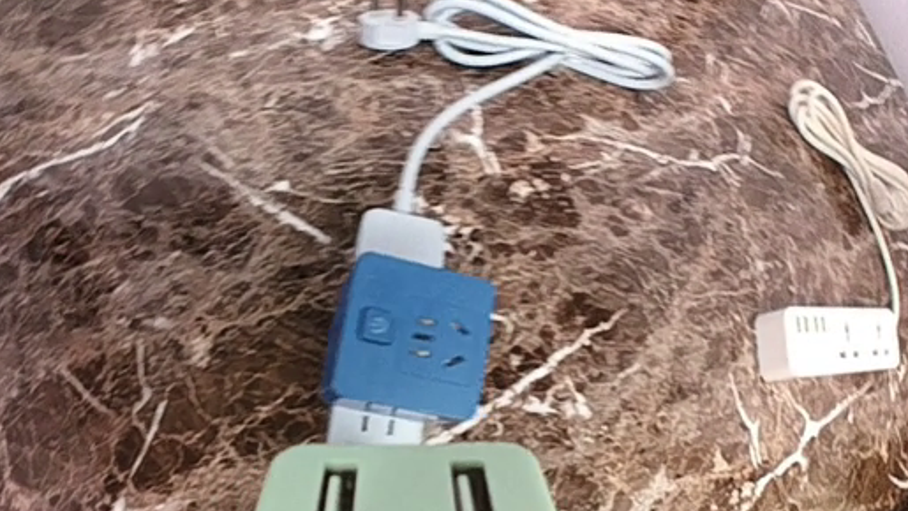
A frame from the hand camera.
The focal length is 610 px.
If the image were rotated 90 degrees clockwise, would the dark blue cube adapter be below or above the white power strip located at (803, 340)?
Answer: above
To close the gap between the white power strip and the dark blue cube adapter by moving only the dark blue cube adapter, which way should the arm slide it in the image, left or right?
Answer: right
